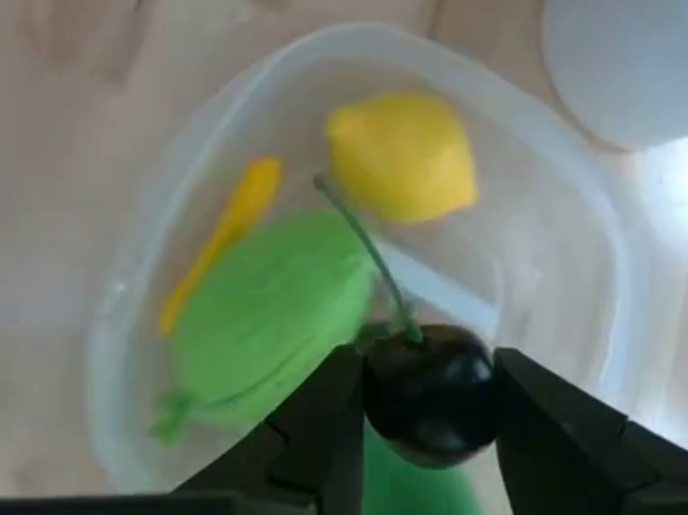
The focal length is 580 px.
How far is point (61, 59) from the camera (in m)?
0.184
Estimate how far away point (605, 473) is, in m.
0.064
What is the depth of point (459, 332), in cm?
10.5
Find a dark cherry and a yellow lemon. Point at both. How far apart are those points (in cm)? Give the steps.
Dark cherry: pixel (431, 400), depth ≈ 9.6 cm
Yellow lemon: pixel (399, 155), depth ≈ 18.0 cm
Gap across the image ≈ 5.8 cm
Depth gap = 18.0 - 9.6 = 8.4 cm
Straight-line distance = √(gap across the image² + depth gap²) = √(5.8² + 8.4²) = 10.2 cm
